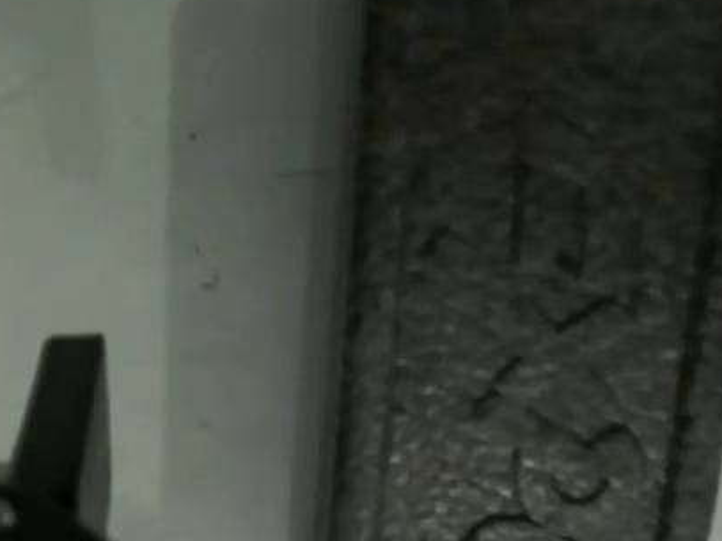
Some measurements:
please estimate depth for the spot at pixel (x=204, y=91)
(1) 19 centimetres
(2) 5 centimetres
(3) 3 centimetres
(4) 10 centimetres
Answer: 1
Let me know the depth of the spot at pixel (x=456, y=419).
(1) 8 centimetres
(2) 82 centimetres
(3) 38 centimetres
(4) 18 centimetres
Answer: 4
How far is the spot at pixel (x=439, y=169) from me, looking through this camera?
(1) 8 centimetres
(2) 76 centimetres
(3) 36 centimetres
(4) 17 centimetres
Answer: 4
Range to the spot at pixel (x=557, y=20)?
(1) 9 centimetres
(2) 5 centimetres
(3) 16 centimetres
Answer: 3
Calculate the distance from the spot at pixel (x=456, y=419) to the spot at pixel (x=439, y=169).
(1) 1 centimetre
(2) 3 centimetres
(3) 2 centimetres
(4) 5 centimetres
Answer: 2
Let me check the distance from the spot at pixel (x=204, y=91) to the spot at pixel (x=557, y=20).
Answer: 5 centimetres.
